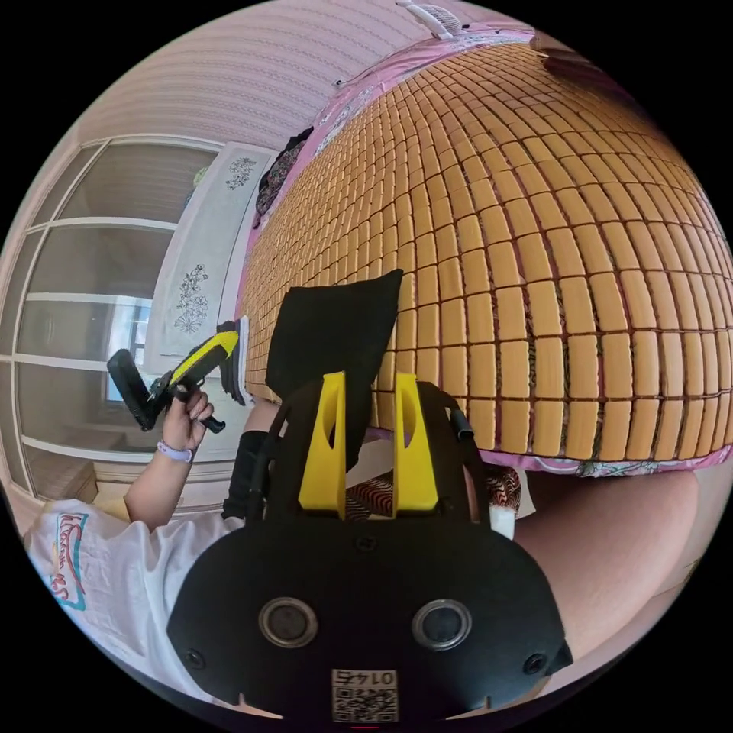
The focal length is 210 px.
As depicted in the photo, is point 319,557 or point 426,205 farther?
point 426,205

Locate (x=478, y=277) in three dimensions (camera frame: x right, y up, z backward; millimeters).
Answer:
(103, 91, -175)

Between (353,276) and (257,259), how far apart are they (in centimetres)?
99.9

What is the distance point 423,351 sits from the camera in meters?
0.218

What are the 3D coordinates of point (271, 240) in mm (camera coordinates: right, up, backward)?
(-438, 599, -796)

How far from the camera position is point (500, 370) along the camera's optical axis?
160 millimetres

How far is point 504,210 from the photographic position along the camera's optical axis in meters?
0.148

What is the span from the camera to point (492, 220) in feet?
0.523

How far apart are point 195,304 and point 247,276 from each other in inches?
17.90

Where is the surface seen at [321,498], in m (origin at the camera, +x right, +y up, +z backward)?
(-0.015, -0.039, -0.060)

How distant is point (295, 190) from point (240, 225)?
104.1 cm

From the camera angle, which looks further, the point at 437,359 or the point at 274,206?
the point at 274,206

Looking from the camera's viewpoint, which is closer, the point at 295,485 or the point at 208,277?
the point at 295,485

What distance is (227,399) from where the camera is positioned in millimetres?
1383

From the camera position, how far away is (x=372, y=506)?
429 mm

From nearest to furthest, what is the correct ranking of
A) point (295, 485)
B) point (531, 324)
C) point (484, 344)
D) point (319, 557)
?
point (319, 557), point (295, 485), point (531, 324), point (484, 344)

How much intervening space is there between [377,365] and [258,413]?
19.88 inches

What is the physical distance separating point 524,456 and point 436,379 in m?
0.116

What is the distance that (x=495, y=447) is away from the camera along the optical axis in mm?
162

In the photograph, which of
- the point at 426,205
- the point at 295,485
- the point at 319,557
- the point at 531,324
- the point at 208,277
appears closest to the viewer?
the point at 319,557

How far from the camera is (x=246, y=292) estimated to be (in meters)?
1.091

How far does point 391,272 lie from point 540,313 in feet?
0.595

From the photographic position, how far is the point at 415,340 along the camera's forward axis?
0.227 metres
